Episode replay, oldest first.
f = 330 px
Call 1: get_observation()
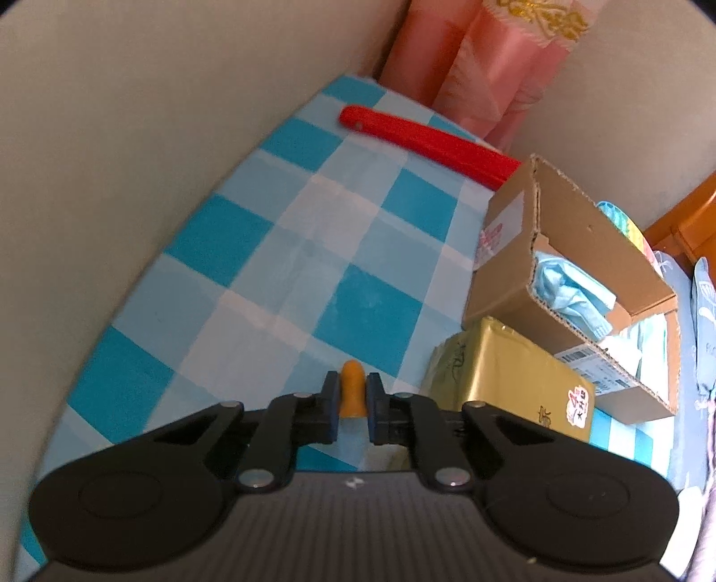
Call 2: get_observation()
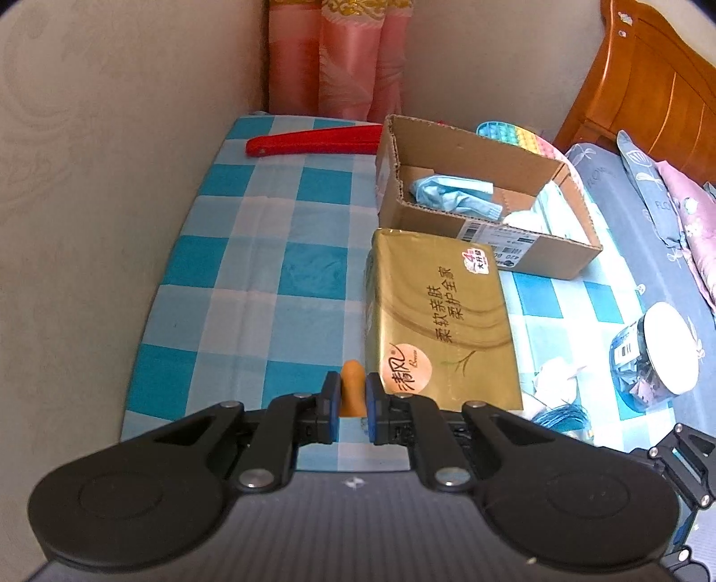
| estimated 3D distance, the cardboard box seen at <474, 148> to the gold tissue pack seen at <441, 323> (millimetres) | 240 |
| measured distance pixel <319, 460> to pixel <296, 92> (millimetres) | 565 |
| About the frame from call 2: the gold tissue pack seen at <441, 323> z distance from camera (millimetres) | 202 |
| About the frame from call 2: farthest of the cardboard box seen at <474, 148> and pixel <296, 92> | pixel <296, 92> |
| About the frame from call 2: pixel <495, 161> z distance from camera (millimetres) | 342 |
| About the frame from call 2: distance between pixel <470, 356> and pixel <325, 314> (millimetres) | 121 |
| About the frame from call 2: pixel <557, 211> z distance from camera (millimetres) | 299 |
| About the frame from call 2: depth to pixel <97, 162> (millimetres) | 147 |
